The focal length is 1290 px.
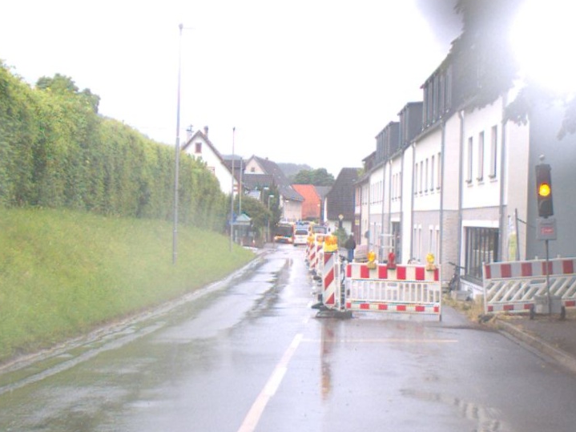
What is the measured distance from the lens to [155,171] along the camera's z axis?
63834mm

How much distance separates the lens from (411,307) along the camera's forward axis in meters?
26.1

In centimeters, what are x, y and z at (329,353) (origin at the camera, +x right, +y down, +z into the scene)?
(88, 275, 2695)

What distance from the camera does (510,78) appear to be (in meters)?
26.7

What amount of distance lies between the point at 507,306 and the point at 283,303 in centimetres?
475

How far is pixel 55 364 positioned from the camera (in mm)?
19830

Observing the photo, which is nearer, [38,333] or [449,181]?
[38,333]

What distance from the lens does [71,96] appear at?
1632 inches

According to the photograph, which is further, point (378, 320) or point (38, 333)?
point (378, 320)

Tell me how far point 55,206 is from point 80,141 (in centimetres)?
652

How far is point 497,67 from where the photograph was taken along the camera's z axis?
24.3 m

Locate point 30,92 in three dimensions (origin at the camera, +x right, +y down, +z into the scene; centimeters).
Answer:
(-665, -302, 3376)

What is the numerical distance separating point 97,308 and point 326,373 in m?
5.39

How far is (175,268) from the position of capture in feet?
134

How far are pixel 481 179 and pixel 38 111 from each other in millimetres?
12853

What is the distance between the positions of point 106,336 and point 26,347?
20.0ft

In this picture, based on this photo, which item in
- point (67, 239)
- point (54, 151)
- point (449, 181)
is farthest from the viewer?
point (449, 181)

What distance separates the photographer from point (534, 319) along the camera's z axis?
22.5 m

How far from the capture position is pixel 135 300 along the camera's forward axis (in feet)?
91.8

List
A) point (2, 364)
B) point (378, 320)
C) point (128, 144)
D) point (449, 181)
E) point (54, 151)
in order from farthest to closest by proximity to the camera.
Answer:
point (128, 144), point (449, 181), point (54, 151), point (378, 320), point (2, 364)

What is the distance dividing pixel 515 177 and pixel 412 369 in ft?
28.6

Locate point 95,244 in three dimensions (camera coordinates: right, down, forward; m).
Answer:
(-4.80, 0.68, 32.64)

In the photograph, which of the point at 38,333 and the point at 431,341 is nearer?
the point at 38,333
